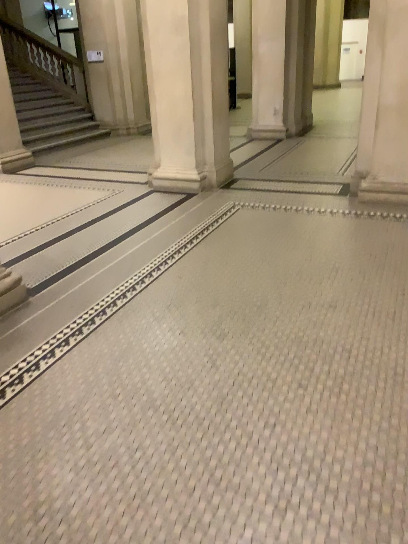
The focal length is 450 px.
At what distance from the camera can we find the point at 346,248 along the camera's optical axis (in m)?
3.85

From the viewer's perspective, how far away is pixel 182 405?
2.18 metres

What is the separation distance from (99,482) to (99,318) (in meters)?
1.33

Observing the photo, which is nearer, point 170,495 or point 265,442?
point 170,495

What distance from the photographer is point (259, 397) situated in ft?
7.23

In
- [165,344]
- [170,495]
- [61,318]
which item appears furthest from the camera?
[61,318]

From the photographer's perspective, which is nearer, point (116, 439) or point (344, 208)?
point (116, 439)

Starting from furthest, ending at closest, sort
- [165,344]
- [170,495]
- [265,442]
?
[165,344] > [265,442] > [170,495]

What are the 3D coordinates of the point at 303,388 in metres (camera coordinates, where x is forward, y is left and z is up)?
(2.25, -0.50, -0.61)

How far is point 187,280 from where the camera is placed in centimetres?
346

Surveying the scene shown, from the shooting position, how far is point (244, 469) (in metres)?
1.82

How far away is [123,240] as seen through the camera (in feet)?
14.0

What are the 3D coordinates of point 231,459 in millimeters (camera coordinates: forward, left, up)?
(1874, -119, -803)

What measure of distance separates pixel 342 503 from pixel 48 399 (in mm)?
1440

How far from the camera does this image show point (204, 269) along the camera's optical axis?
11.9 ft

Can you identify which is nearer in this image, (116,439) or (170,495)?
(170,495)

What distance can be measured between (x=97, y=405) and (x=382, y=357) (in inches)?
60.2

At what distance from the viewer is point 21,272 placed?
367cm

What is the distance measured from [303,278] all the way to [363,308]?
55 centimetres

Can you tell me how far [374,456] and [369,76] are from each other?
13.1ft

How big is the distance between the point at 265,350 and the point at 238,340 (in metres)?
0.19

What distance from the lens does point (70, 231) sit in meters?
4.56

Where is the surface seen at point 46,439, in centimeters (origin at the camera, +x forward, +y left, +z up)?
(202, 70, -78)
